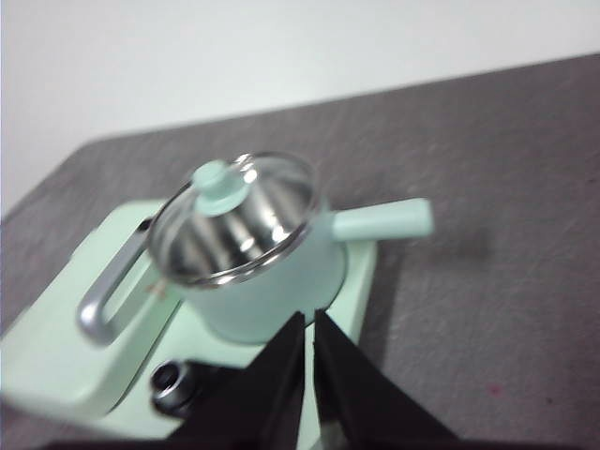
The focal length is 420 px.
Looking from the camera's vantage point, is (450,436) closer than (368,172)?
Yes

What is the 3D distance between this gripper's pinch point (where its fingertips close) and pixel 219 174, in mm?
230

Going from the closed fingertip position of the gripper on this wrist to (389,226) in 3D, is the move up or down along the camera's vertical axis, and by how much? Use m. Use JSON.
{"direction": "up", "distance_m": 0.028}

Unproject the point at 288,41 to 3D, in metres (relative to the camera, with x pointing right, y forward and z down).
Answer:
(-0.034, 0.744, -0.320)

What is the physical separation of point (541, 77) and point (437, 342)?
1.478 feet

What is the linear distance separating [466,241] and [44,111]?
1.04 metres

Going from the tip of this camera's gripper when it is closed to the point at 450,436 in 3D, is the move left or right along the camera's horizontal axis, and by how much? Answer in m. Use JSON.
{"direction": "right", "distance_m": 0.021}

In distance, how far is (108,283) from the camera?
375mm

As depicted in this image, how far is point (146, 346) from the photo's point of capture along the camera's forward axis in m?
0.39

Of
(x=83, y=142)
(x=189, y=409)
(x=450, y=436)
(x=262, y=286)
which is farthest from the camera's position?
(x=83, y=142)

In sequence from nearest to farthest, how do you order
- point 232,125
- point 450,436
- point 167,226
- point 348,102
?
point 450,436, point 167,226, point 348,102, point 232,125

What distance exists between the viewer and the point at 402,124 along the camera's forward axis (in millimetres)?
637

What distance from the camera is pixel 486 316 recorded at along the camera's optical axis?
0.37 metres

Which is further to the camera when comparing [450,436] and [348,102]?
[348,102]

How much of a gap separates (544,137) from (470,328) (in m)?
0.28

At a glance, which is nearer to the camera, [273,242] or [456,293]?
[273,242]

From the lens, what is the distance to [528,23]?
0.62m

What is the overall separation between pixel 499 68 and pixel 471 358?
1.625 ft

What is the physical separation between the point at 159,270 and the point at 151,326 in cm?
8.6

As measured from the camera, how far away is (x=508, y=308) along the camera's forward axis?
37.0 cm

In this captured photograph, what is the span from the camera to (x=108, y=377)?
354 mm

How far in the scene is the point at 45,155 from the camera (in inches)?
45.46

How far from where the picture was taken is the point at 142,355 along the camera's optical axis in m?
0.38

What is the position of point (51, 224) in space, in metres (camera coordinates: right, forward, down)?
(-0.467, 0.775, 0.001)

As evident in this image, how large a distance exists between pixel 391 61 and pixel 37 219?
0.71m

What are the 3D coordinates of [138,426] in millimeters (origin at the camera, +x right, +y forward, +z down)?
(-135, 341, 162)

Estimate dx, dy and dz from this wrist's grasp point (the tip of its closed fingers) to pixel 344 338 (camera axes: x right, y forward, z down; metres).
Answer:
(0.008, -0.020, -0.002)
